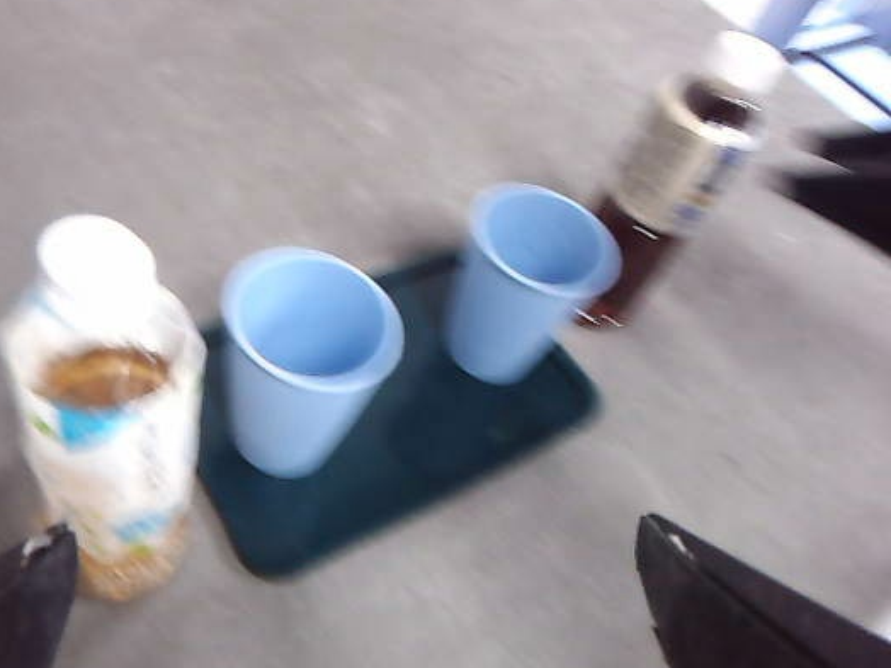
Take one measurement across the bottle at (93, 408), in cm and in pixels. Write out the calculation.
Real size: about 6.4 cm
Edges: (23, 425), (200, 384)
Apparent size = sqrt((200 - 23)^2 + (425 - 384)^2) = 182 px
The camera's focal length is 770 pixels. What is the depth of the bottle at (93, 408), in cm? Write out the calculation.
Distance = focal length * real size / apparent size = 770 * 6.4 / 182 = 27.1 cm
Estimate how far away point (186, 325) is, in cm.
28.5
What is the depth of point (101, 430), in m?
0.270
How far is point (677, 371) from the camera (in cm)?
58.2
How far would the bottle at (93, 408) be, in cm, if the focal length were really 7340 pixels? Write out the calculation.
Distance = focal length * real size / apparent size = 7340 * 6.4 / 182 = 258.1 cm
